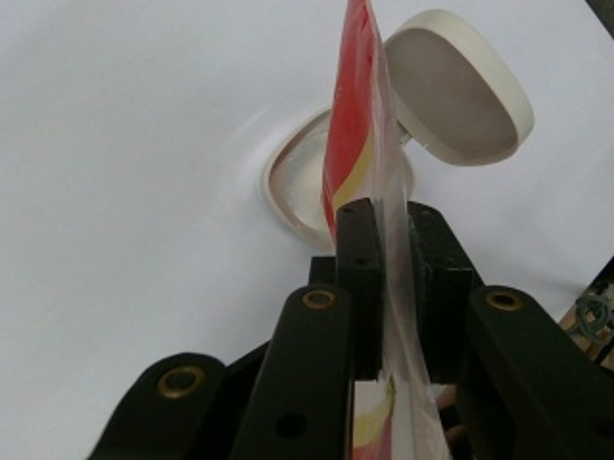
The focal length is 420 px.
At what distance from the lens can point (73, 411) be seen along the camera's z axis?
1.019 feet

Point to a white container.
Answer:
(296,183)

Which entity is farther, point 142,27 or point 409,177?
point 409,177

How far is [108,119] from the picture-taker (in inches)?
11.73

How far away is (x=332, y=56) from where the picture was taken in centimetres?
31.8

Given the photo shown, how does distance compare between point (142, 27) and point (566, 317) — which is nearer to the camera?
point (142, 27)

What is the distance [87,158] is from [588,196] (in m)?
0.417

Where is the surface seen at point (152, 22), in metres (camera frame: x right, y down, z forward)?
(-0.106, -0.144, 0.297)

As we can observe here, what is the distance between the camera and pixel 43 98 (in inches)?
11.44

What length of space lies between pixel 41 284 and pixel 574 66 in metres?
0.460

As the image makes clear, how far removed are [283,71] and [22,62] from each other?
170 mm

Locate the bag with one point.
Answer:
(354,125)

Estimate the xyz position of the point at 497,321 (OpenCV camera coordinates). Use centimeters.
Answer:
(3.2, 1.5, 6.6)

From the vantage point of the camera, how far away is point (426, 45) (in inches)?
6.43

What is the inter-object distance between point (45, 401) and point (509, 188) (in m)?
0.395

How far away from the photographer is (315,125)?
22.9 centimetres

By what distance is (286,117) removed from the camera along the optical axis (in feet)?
1.039

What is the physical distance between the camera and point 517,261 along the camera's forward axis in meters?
0.360

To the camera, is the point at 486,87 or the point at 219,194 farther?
the point at 219,194
